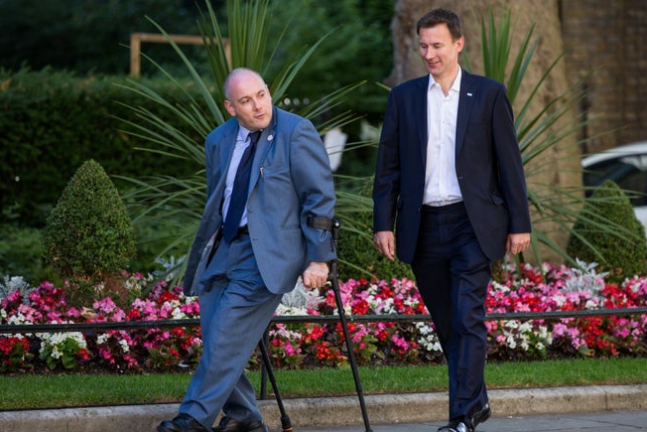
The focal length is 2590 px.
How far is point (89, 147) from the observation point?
26712mm

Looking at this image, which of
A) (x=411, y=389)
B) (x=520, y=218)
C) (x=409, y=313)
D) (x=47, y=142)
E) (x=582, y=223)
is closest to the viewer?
(x=520, y=218)

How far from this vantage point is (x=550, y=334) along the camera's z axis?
17.5 meters

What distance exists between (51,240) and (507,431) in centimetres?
459

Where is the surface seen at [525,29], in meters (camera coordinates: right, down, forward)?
(1.87, -1.72, 23.91)

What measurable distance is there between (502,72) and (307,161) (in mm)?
7369

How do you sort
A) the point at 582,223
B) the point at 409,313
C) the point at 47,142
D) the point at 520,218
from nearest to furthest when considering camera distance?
the point at 520,218 < the point at 409,313 < the point at 582,223 < the point at 47,142

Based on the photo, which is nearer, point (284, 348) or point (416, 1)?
point (284, 348)

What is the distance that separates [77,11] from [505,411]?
40.8 meters

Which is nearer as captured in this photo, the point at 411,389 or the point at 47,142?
the point at 411,389

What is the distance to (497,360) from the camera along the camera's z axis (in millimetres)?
17432

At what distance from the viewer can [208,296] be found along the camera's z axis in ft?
40.6

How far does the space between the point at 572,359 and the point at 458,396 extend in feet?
18.7

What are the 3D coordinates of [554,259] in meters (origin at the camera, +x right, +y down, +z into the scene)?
(2.00, 0.38, 22.37)

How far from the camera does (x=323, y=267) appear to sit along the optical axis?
1196 cm

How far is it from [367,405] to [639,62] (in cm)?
2526

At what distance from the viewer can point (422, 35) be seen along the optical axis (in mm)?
12345

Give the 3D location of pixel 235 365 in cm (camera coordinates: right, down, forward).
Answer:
(-41, 69, 1194)

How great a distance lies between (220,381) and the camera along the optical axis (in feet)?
39.0

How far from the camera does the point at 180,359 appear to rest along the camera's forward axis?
1594 cm

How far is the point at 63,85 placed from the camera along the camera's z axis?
2676cm

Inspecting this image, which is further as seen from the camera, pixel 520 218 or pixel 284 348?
pixel 284 348

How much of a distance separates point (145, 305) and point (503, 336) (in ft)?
7.94
